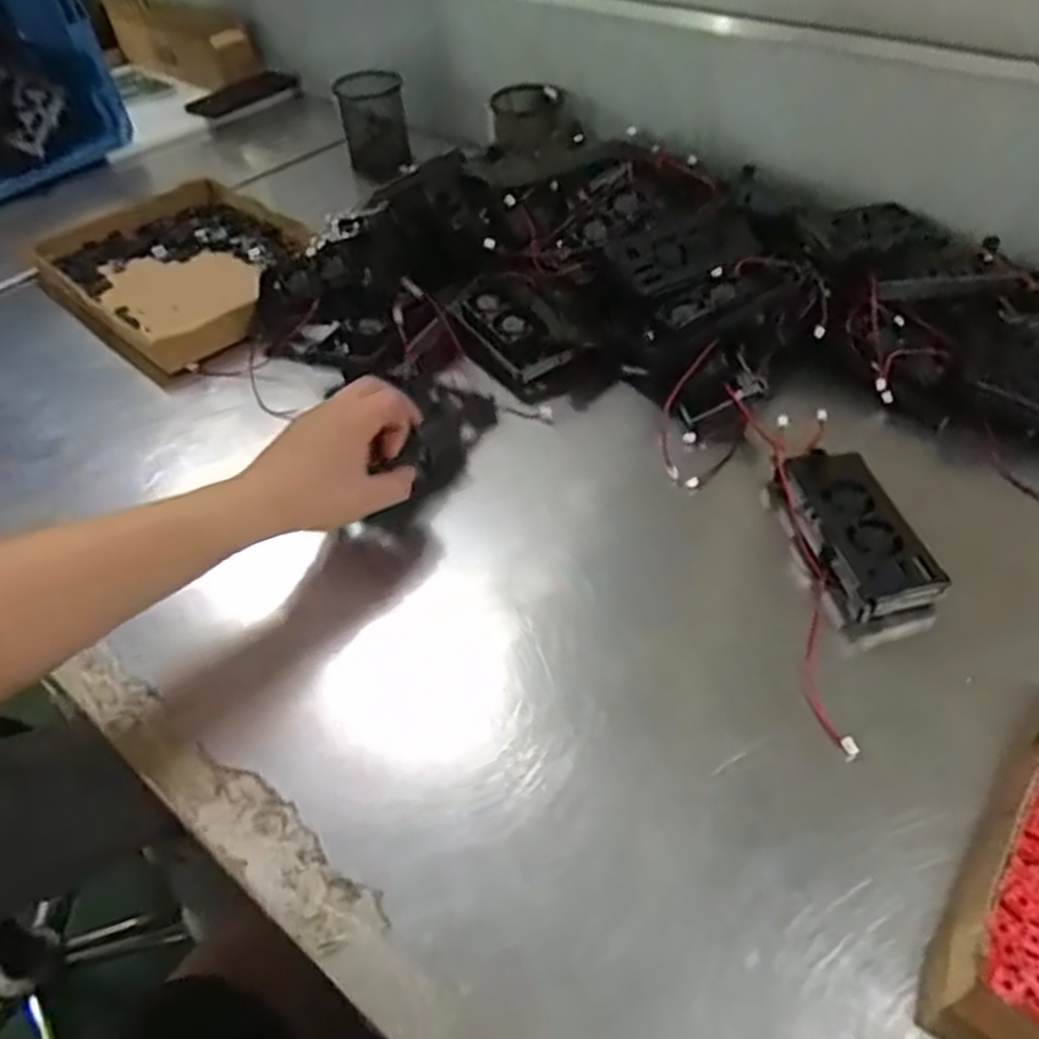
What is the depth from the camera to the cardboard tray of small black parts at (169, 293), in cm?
91.0
